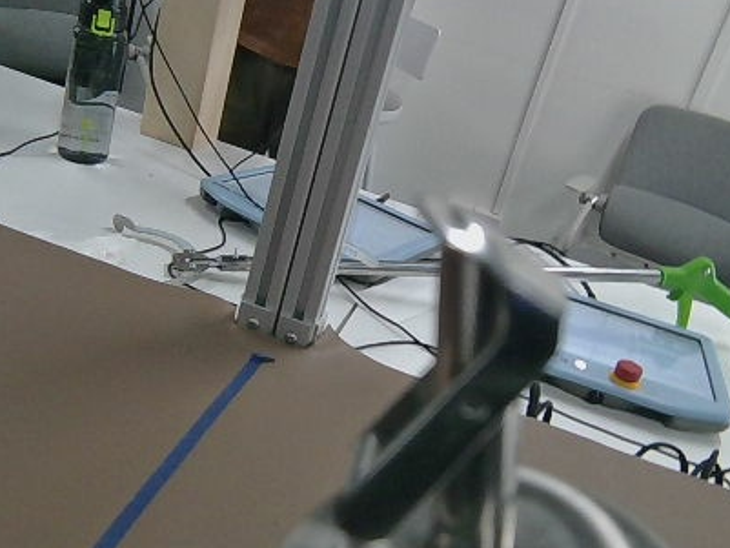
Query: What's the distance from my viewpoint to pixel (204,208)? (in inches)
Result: 44.4
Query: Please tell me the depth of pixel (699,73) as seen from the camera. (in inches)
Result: 90.5
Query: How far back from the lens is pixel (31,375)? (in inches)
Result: 21.9
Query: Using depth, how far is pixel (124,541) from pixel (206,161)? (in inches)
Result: 36.1
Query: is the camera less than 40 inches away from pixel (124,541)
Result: yep
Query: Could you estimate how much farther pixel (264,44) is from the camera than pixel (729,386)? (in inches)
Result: 21.0
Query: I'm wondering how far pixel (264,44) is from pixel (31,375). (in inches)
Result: 44.6
